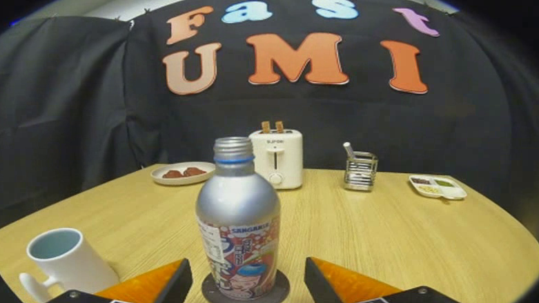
> How wide must the gripper open to fit around the silver bottle near 237,205? Reply in plain English.
roughly 65 mm
> Please determine how far apart the white mug near 74,267 and the silver bottle near 237,205 are. Reply in plain English.
The distance is about 181 mm.
